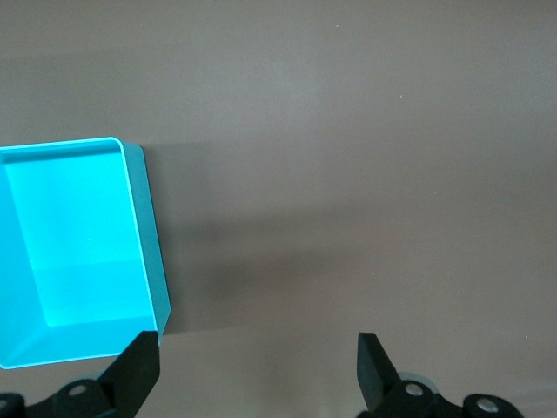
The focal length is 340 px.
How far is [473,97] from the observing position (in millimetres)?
555

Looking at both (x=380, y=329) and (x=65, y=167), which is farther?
(x=380, y=329)

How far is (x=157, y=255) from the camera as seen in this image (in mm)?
558

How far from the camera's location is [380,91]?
0.545 meters

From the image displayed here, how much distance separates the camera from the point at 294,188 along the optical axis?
572mm

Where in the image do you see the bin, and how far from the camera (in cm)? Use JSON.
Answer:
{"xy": [74, 244], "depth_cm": 56.9}

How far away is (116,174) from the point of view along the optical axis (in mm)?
550

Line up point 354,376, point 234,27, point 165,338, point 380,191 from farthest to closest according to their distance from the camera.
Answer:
point 354,376, point 165,338, point 380,191, point 234,27

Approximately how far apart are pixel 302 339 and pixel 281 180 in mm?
302

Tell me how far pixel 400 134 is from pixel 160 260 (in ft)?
1.501

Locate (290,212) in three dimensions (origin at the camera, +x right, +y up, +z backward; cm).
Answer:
(1.5, 0.0, -58.0)

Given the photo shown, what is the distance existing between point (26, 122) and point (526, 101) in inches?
32.02

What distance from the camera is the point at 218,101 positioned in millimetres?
534

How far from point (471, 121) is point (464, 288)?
0.305 meters

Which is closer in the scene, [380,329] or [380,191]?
[380,191]

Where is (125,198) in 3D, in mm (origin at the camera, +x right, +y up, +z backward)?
(-258, 24, -559)

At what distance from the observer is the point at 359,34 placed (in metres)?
0.524

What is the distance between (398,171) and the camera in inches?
22.63
